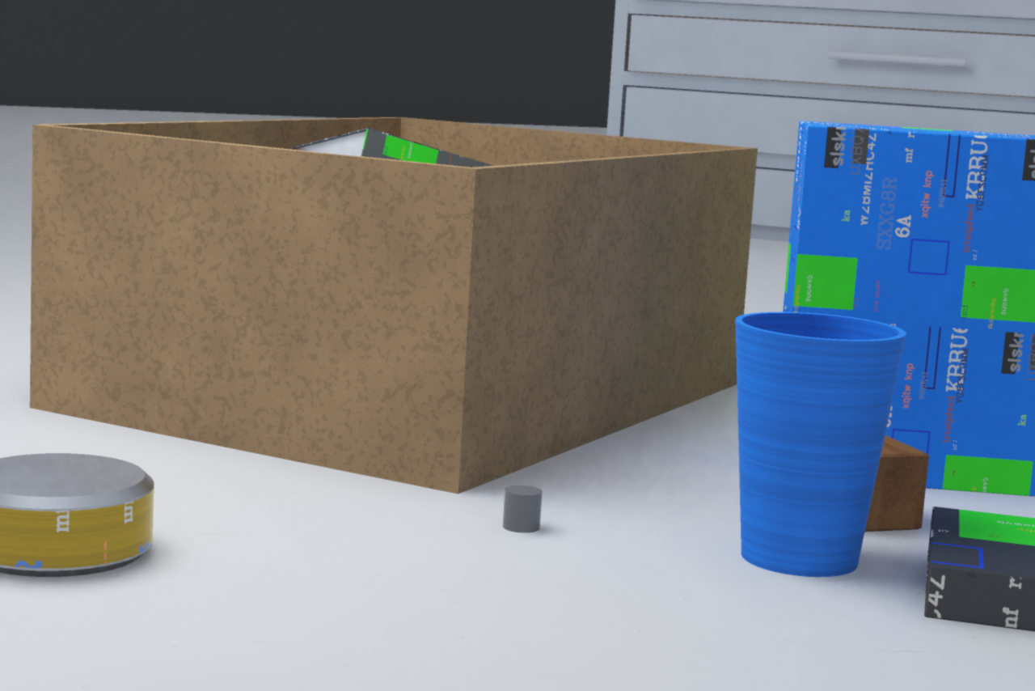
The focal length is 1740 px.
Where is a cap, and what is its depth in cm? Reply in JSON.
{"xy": [522, 509], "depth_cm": 84.5}
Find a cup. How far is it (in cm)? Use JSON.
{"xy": [810, 435], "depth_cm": 78.6}
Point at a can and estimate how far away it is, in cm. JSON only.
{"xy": [73, 514], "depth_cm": 73.3}
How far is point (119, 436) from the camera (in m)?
0.993
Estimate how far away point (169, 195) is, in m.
0.979
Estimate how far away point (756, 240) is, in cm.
222.8
